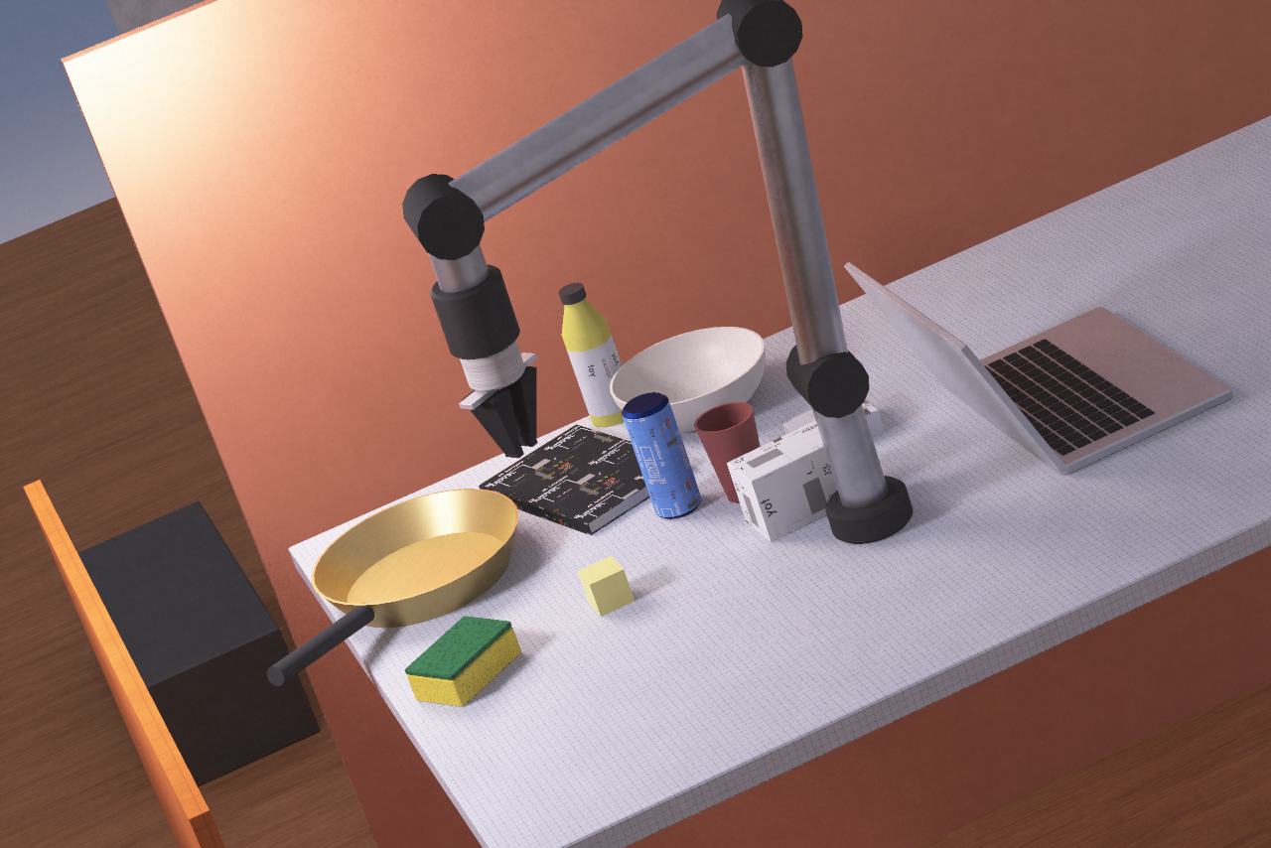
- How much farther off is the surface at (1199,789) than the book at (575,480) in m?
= 0.78
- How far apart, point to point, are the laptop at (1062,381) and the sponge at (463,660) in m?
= 0.73
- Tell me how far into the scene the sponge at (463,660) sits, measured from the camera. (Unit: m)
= 3.49
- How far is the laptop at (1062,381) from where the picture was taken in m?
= 3.71
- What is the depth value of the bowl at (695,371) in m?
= 3.99
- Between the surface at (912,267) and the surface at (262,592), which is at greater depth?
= surface at (262,592)
